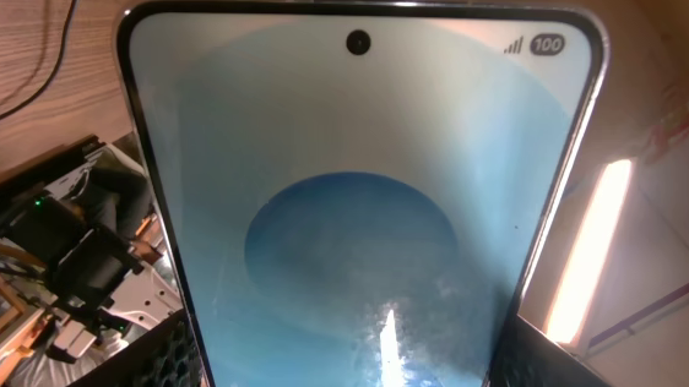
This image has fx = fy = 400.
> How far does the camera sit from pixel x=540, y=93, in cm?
Around 6.5 centimetres.
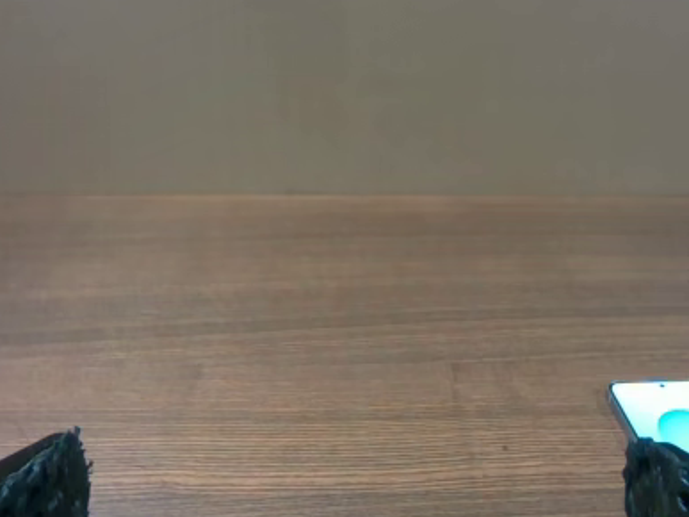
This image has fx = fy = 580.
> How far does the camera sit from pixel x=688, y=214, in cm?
Around 58.9 centimetres.
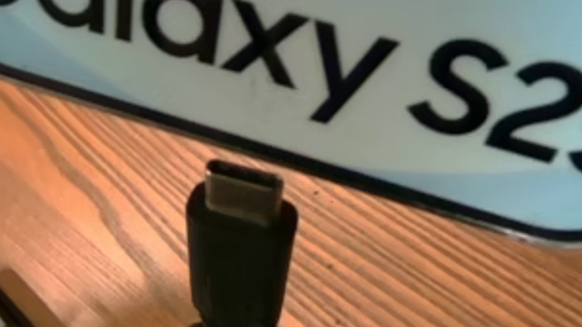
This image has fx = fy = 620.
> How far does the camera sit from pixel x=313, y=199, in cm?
Around 37.1 centimetres.
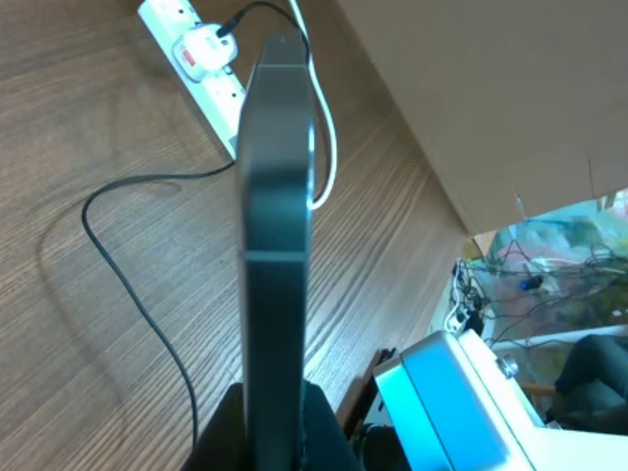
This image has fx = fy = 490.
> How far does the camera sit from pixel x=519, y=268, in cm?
Around 252.7 centimetres.
